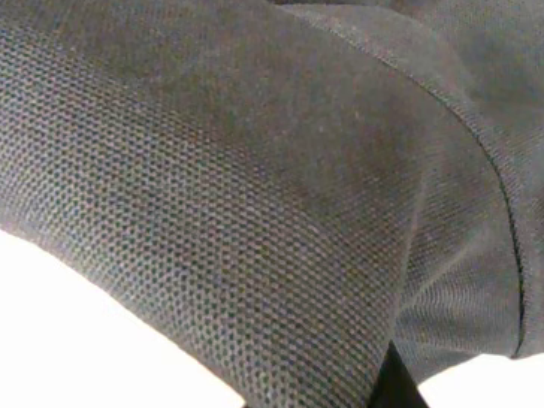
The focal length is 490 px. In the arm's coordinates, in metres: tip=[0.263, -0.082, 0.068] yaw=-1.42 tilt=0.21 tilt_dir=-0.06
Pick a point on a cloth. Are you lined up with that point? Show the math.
Cloth: at (313, 199)
Where the gripper would land: (329, 195)
Offset right in the image ≈ -0.005 m
Offset up in the image ≈ 0.030 m
Image right, in the arm's axes = (cos(yaw), sin(yaw)) = (cos(-1.42), sin(-1.42)) = (0.150, -0.989)
Image up, in the arm's axes = (-sin(yaw), cos(yaw)) = (0.989, 0.150)
Move = offset right · image right + offset up · image up = -0.005 · (0.150, -0.989) + 0.030 · (0.989, 0.150) = (0.029, 0.009) m
New position = tip + move = (0.263, -0.082) + (0.029, 0.009) = (0.292, -0.073) m
Distance to move = √(0.029² + 0.009²) = 0.030 m
Lined up (within 0.02 m)? 0.030 ≥ 0.02, so no
